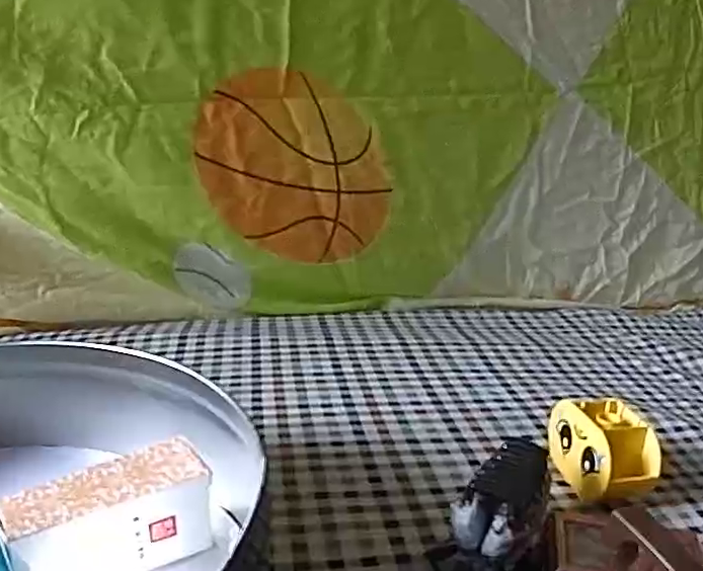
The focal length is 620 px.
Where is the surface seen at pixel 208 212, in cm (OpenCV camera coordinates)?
(-11.0, -6.0, 47.4)

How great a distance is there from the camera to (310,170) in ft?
1.584

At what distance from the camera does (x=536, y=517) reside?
0.214 m

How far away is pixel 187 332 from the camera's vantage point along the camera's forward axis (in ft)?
1.575

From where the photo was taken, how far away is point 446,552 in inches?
8.52

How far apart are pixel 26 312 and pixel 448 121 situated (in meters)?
0.383

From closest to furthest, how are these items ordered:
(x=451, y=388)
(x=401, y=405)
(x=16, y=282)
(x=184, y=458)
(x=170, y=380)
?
(x=184, y=458) < (x=170, y=380) < (x=401, y=405) < (x=451, y=388) < (x=16, y=282)

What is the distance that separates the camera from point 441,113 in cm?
49.7

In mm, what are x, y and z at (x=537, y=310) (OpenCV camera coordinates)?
(177, 18, 576)

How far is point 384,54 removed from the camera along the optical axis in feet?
1.546

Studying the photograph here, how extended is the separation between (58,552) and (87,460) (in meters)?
0.109

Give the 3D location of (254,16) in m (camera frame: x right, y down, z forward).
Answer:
(-0.068, -0.209, 0.438)

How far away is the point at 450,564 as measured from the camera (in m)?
0.211

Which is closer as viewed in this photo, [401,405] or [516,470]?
[516,470]

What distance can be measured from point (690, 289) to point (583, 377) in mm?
264

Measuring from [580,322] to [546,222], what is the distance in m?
0.097

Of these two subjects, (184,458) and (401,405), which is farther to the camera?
(401,405)

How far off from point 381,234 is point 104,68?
256 mm

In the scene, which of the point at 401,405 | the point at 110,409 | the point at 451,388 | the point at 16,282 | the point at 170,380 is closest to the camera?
the point at 170,380

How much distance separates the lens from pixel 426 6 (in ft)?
1.538

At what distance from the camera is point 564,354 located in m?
0.472

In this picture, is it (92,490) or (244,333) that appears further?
(244,333)

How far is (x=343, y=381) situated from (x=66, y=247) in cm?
25.2
